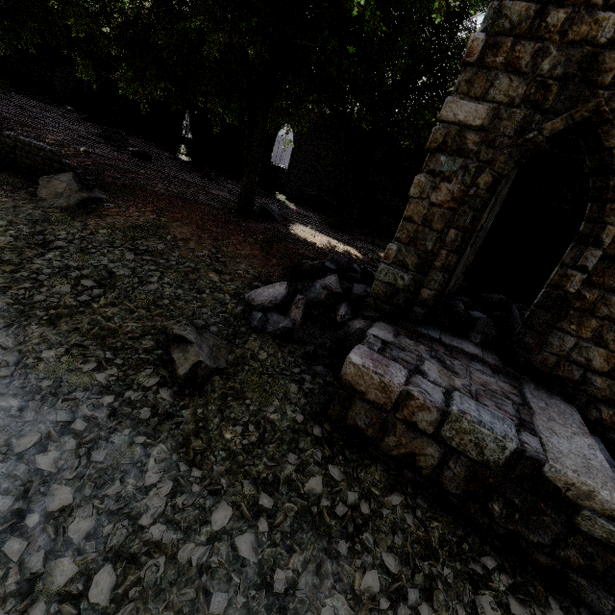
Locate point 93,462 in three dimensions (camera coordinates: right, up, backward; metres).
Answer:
(-2.49, -1.81, -3.58)

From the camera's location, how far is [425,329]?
20.2ft

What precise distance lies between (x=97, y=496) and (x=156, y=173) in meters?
12.2

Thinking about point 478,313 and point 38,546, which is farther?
point 478,313

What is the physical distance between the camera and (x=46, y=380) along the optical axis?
161 inches

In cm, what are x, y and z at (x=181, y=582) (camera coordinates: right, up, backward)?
(-122, -267, -298)

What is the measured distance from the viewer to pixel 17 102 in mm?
17078

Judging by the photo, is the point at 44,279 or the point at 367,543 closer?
the point at 367,543

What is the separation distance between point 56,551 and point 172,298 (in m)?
4.13

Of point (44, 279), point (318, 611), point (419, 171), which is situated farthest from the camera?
point (419, 171)

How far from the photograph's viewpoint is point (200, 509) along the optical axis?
3.50 m

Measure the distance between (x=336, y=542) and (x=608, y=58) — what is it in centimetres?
724

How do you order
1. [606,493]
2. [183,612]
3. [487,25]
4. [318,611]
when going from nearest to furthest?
[183,612] < [318,611] < [606,493] < [487,25]

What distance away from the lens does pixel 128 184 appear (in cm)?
963

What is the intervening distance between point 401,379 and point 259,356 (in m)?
2.54

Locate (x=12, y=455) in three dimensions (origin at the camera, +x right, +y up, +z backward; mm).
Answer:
(-3283, -1655, -3428)

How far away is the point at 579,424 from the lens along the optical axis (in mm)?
4562

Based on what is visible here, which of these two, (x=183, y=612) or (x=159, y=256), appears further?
(x=159, y=256)

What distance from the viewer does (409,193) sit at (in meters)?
5.66

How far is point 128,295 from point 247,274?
260cm

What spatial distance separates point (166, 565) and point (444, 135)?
6961 millimetres

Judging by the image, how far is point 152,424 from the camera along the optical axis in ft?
13.5

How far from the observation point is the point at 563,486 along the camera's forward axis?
3.54 metres
